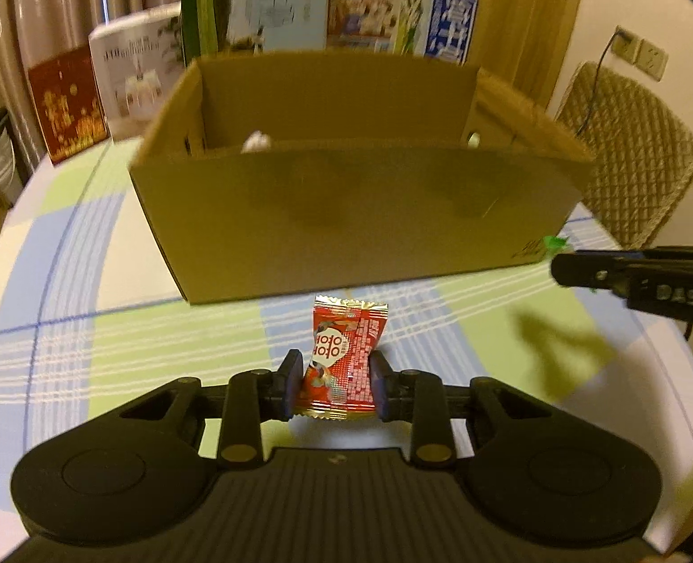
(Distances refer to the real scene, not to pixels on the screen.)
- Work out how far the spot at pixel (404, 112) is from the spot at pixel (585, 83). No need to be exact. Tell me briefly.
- The distance is about 67 centimetres.
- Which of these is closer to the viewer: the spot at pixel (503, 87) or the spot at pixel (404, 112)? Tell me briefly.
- The spot at pixel (503, 87), I think.
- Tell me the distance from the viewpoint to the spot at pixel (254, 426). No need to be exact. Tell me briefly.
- Roughly 7 centimetres.
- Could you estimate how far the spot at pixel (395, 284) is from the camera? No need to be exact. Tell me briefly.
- Close to 28 centimetres.
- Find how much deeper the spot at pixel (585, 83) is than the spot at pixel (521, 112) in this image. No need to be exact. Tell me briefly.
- 31 centimetres, approximately.
